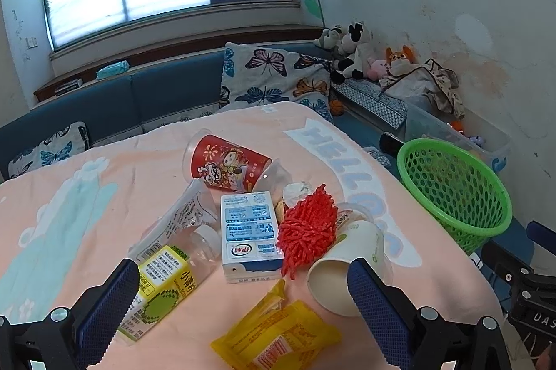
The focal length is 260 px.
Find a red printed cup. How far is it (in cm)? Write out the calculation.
Pixel: (226, 166)
Endpoints: (214, 187), (234, 143)
Span in the image = √((234 − 214)² + (187 − 143)²) = 48 px
Real span ≈ 6.9 cm
Distance = focal length × real span ÷ span in the image = 260 × 6.9 ÷ 48 = 37.4 cm
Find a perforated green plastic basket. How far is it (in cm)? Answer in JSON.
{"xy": [450, 182], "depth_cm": 44.4}
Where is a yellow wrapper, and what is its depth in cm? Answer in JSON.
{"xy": [273, 344], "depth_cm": 18.4}
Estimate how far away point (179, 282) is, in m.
0.239
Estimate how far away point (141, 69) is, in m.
1.207
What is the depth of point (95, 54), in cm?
151.8
